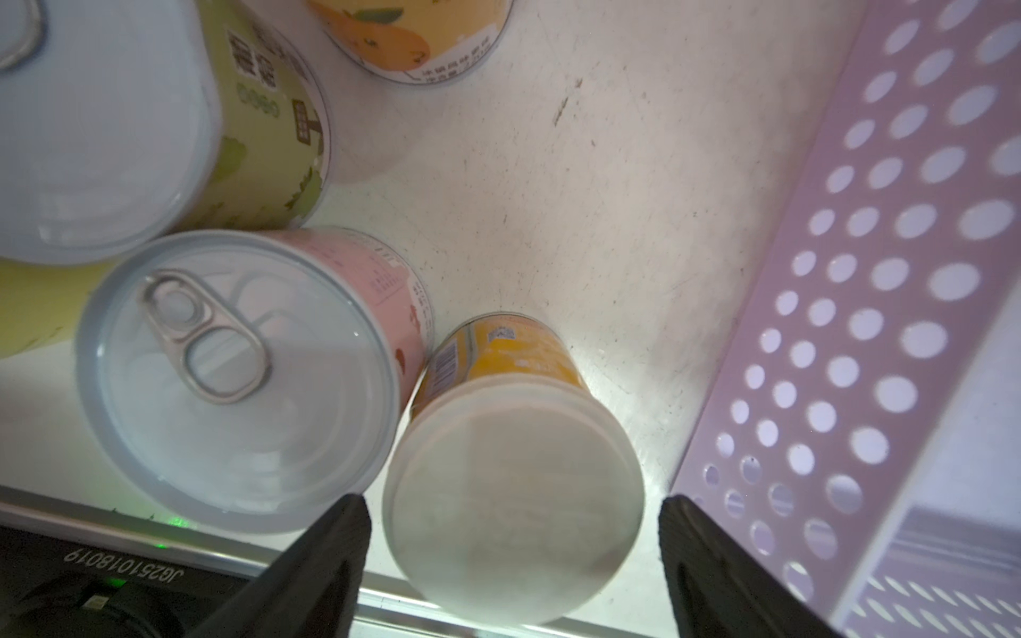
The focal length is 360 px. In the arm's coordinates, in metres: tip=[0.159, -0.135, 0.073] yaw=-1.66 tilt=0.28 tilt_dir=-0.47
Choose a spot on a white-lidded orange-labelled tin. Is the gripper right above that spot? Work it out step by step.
White-lidded orange-labelled tin: pixel (511, 469)
Spot straight below the gripper: (511, 515)
Offset right in the image ≈ -0.001 m
Offset up in the image ≈ 0.017 m
Image right, in the arm's axes = (cos(yaw), sin(yaw)) = (cos(-1.66), sin(-1.66)) = (-0.089, -0.996)
Image up, in the arm's axes = (-sin(yaw), cos(yaw)) = (0.996, -0.089)
Move = offset right * image right + offset up * image up = -0.001 * (-0.089, -0.996) + 0.017 * (0.996, -0.089) = (0.017, -0.001) m
Goal = tip + move = (0.159, -0.135) + (0.017, -0.001) = (0.176, -0.136) m
Length of the move = sqrt(0.017^2 + (-0.001)^2) = 0.017 m
Lined up (within 0.02 m)? 0.017 < 0.02, so yes
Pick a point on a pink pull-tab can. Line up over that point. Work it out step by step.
Pink pull-tab can: pixel (239, 375)
Spot straight below the gripper: (511, 515)
Offset right in the image ≈ -0.066 m
Offset up in the image ≈ 0.038 m
Image right, in the arm's axes = (cos(yaw), sin(yaw)) = (cos(-1.66), sin(-1.66)) = (-0.089, -0.996)
Image up, in the arm's axes = (-sin(yaw), cos(yaw)) = (0.996, -0.089)
Move = offset right * image right + offset up * image up = -0.066 * (-0.089, -0.996) + 0.038 * (0.996, -0.089) = (0.044, 0.062) m
Goal = tip + move = (0.159, -0.135) + (0.044, 0.062) = (0.203, -0.073) m
Length of the move = sqrt(0.044^2 + 0.062^2) = 0.076 m
Lined up already (within 0.02 m)? 0.076 >= 0.02, so no
